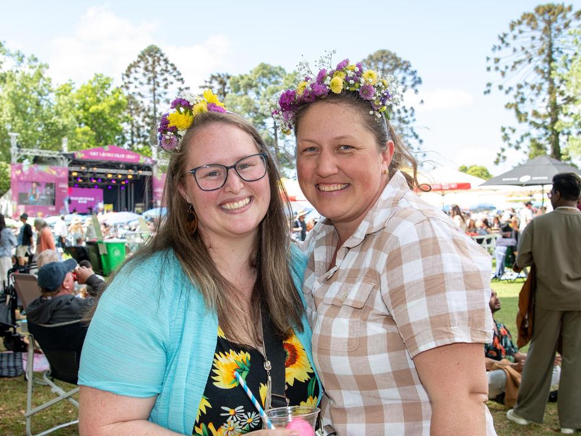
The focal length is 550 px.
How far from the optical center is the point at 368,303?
1.68 m

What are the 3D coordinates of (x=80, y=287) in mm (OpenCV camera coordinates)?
(-2861, 950, 7377)

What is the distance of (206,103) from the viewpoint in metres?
2.06

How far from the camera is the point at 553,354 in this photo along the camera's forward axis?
4.88 metres

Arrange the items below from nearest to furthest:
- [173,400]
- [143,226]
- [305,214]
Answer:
[173,400]
[143,226]
[305,214]

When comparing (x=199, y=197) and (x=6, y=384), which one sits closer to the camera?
(x=199, y=197)

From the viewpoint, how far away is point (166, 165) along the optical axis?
7.04 feet

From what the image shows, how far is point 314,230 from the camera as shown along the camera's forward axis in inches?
95.0

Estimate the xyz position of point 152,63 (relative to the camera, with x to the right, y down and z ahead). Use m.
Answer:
(-12.55, -14.10, 49.54)

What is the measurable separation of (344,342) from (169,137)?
98 centimetres

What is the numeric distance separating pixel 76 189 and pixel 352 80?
35.9 metres

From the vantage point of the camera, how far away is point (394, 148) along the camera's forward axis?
211 centimetres

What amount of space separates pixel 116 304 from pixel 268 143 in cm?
95

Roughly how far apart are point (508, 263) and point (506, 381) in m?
8.90

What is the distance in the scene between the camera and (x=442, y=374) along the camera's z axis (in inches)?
57.9

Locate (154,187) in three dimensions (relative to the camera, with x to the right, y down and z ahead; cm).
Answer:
(-64, -14, 257)

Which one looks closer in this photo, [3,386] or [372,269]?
[372,269]

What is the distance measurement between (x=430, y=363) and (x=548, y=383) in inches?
160

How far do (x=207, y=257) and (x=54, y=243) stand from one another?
10445 millimetres

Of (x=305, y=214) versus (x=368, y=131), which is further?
(x=305, y=214)

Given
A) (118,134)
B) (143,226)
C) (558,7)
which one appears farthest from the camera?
(118,134)

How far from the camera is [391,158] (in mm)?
2078

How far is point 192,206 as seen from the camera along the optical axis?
2.02m
